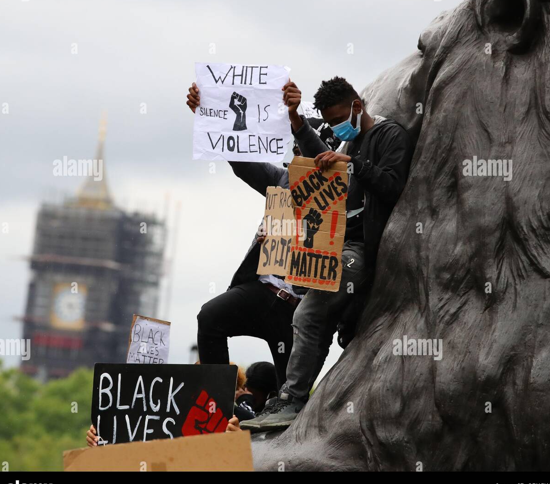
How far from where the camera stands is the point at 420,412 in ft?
22.0

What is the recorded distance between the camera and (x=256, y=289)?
25.9 ft

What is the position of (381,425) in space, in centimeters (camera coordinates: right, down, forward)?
(72, 124, 685)

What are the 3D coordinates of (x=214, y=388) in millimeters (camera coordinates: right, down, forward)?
(-401, 971, 6734)

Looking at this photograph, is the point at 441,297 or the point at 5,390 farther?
the point at 5,390

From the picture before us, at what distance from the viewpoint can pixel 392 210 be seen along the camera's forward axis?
7.22 m

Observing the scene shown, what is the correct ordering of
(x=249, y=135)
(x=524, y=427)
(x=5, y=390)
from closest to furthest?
(x=524, y=427), (x=249, y=135), (x=5, y=390)

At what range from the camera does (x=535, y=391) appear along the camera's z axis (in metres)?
6.23

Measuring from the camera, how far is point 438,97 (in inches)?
279

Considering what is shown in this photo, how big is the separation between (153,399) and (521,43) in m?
3.42

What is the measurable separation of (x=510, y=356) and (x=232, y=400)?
5.96 ft

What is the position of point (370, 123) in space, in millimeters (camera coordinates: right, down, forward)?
(690, -853, 7346)

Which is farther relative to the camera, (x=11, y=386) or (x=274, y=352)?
(x=11, y=386)

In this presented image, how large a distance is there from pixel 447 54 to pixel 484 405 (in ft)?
8.08

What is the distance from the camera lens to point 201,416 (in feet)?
22.2

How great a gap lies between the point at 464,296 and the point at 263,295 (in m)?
1.77

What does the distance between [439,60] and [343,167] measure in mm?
1061

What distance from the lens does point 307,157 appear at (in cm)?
739

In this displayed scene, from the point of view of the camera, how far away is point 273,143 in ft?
24.4

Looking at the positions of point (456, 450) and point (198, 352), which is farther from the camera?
point (198, 352)

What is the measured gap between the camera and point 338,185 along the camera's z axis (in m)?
7.09

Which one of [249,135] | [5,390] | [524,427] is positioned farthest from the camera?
[5,390]
